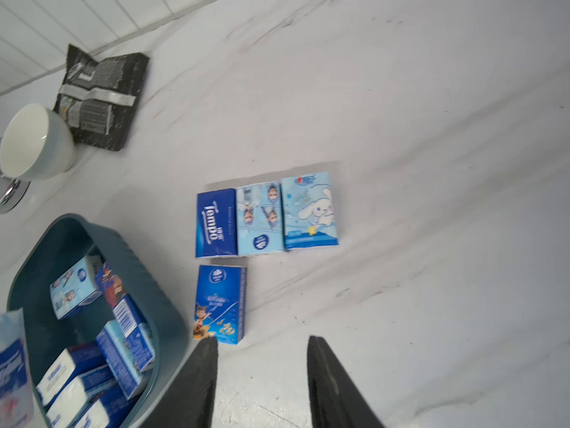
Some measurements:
Which of the spot at [381, 263] and the spot at [124, 194] is the camera farther from? The spot at [124, 194]
Between the spot at [160, 30] and the spot at [428, 282], what's closest to the camera? The spot at [428, 282]
How much more remote from the camera is the spot at [58, 312] than the spot at [433, 325] (cm)? 6.4 centimetres
What's the z-distance of the spot at [331, 246] from the camera (cm)? 26.4 centimetres
